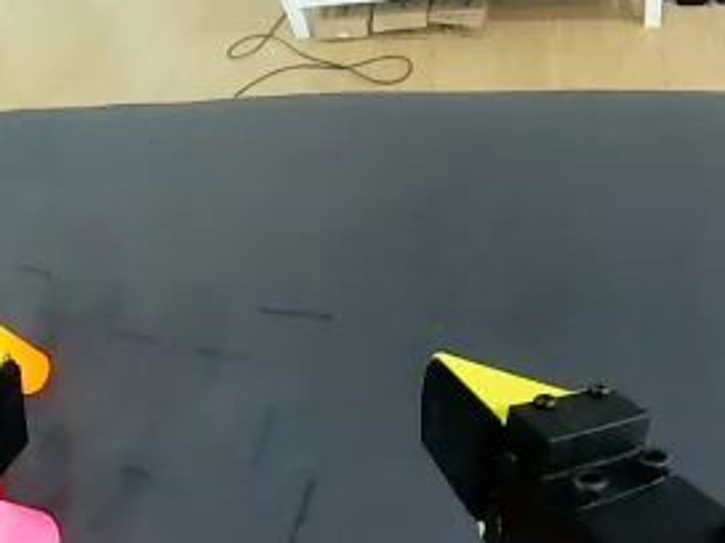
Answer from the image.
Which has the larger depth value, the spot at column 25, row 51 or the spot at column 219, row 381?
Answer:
I think the spot at column 25, row 51.
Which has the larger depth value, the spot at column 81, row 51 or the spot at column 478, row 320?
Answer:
I think the spot at column 81, row 51.
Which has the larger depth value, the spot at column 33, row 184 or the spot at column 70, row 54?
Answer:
I think the spot at column 70, row 54.
